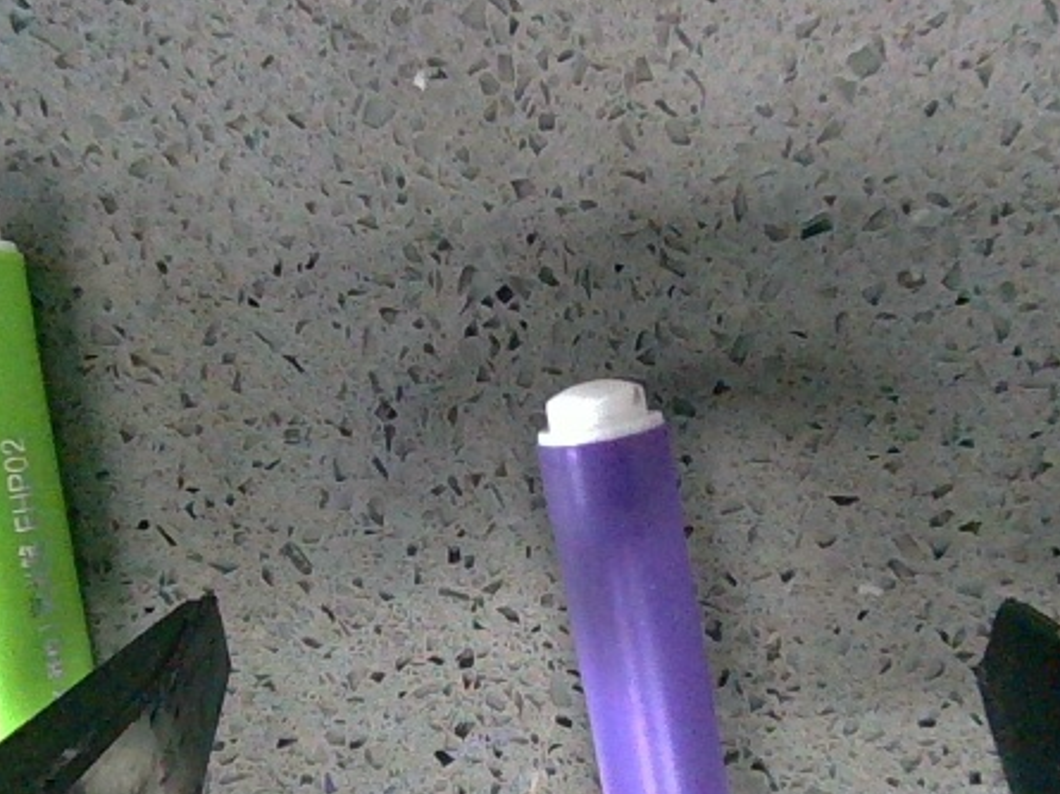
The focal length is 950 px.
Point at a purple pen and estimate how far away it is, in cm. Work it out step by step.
Position in the image: (641, 666)
Endpoints: (586, 703), (711, 682)
Span in pixels = √((711 - 586)² + (703 - 682)²) = 127 px
True span ≈ 1.5 cm
Distance = focal length · true span / span in pixels = 950 · 1.5 / 127 = 11.2 cm
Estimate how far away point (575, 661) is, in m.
0.124
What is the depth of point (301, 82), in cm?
12.0
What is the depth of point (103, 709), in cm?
7.8
